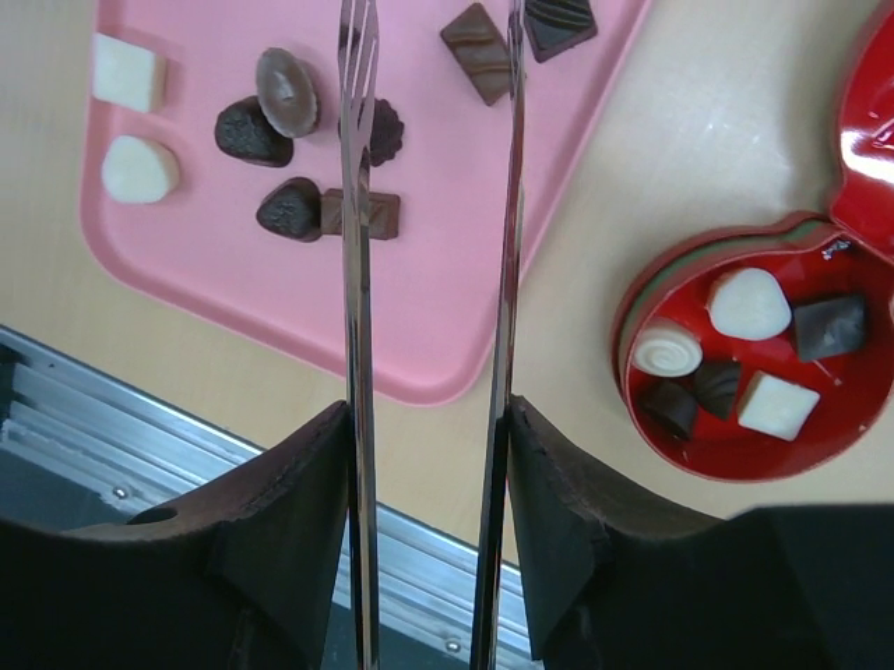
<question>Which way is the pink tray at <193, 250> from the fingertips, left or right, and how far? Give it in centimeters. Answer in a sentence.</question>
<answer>I need to move sideways to line up with the pink tray at <193, 250>, and the move is 12.7 centimeters to the left.</answer>
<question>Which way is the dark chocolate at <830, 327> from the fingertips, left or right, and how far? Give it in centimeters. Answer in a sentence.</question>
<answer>I need to move sideways to line up with the dark chocolate at <830, 327>, and the move is 17.0 centimeters to the right.</answer>
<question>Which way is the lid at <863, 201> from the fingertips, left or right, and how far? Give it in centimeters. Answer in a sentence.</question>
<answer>I need to move sideways to line up with the lid at <863, 201>, and the move is 16.8 centimeters to the right.</answer>
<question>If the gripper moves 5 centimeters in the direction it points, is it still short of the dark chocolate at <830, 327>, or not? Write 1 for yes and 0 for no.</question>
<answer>1</answer>
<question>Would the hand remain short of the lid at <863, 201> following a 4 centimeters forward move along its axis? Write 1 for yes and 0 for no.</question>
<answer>1</answer>
